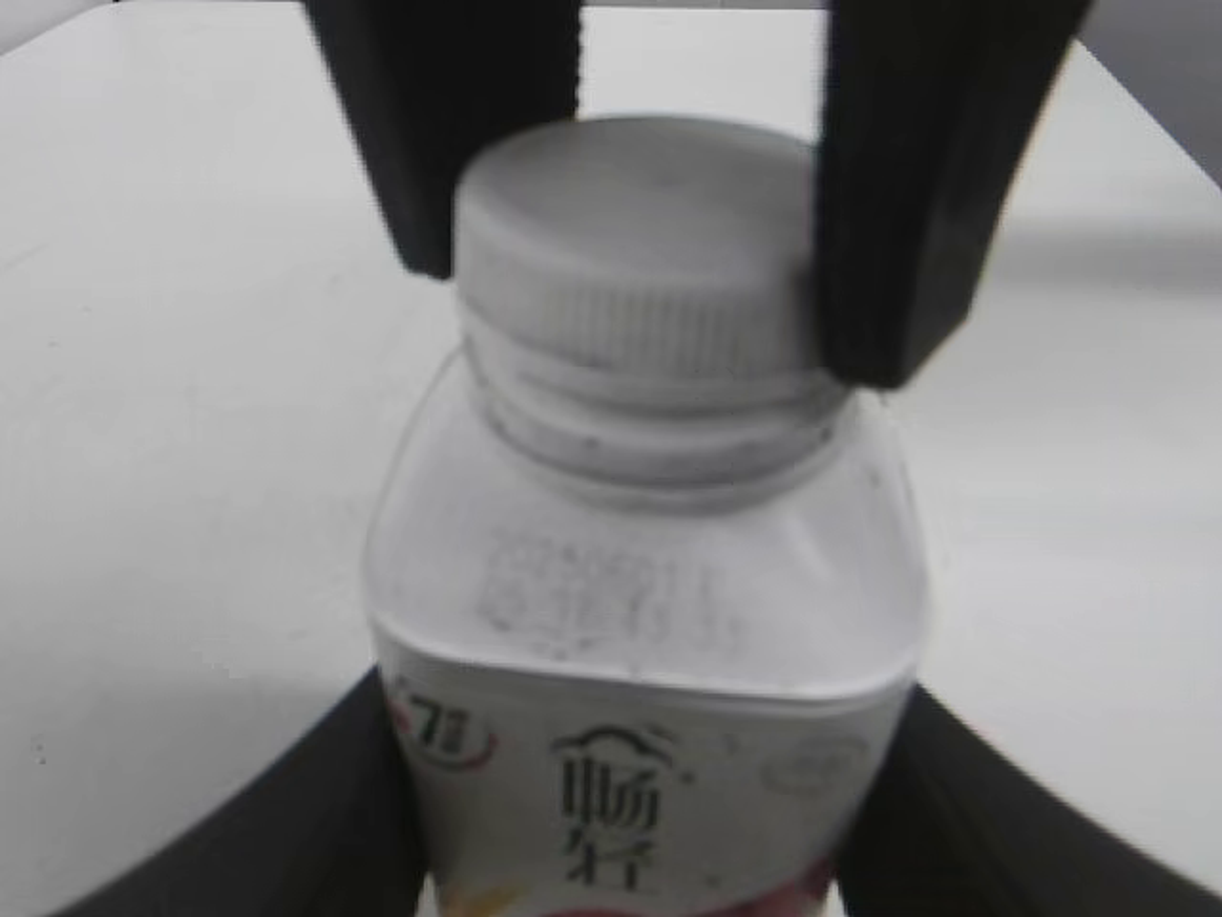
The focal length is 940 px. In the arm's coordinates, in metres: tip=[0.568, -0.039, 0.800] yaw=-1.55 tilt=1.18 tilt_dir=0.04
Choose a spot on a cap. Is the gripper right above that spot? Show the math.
Cap: pixel (642, 249)
Where the gripper would land: (632, 704)
Offset right in the image ~ 0.003 m
Offset up in the image ~ 0.000 m
Image right, in the arm's axes = (cos(yaw), sin(yaw)) = (cos(-1.55), sin(-1.55)) = (0.021, -1.000)
Image up, in the arm's axes = (-sin(yaw), cos(yaw)) = (1.000, 0.021)
Move = offset right * image right + offset up * image up = 0.003 * (0.021, -1.000) + 0.000 * (1.000, 0.021) = (0.000, -0.003) m
New position = tip + move = (0.568, -0.039) + (0.000, -0.003) = (0.568, -0.042) m
Length of the move = sqrt(0.000**2 + (-0.003)**2) = 0.003 m
Lined up (within 0.02 m)? 0.003 < 0.02, so yes
